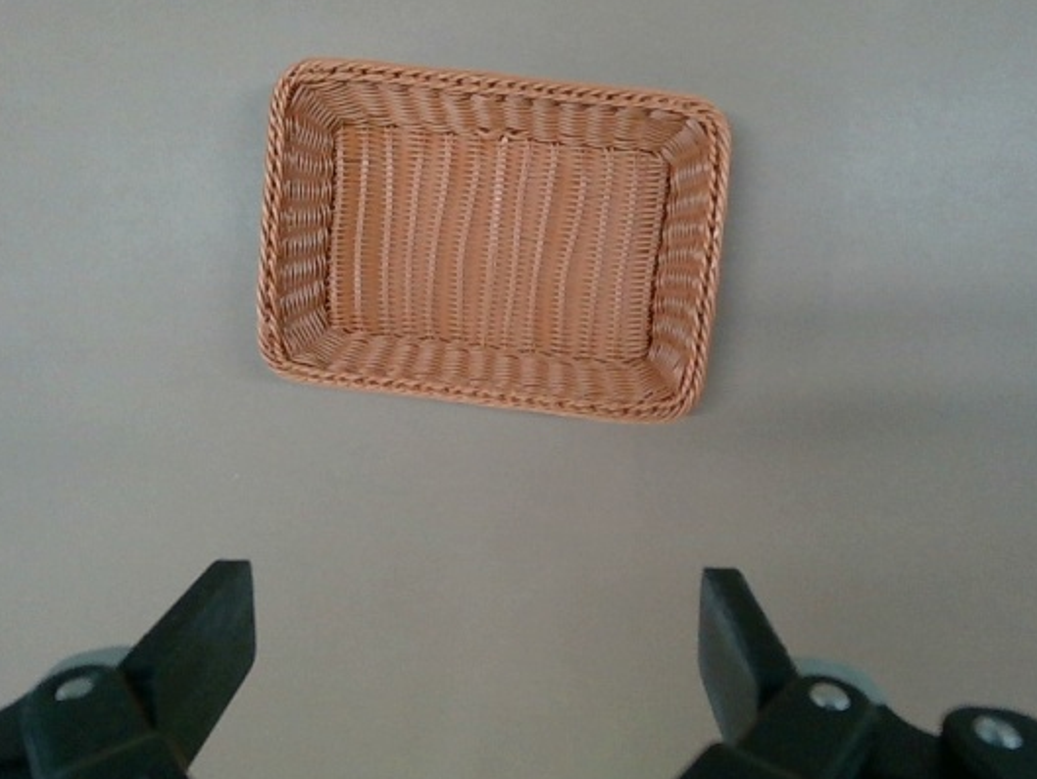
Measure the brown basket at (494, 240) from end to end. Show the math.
True size ≈ 34.2 cm
Opposite edges: (263, 215), (717, 264)
Size in the image = √((717 - 263)² + (264 - 215)²) = 457 px
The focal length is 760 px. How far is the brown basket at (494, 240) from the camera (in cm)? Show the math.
Depth = focal length · true size / size in the image = 760 · 34.2 / 457 = 56.9 cm
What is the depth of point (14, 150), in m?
0.635
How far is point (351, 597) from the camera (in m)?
0.667
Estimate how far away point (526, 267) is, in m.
0.625
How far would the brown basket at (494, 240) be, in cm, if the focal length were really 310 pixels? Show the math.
Depth = focal length · true size / size in the image = 310 · 34.2 / 457 = 23.2 cm
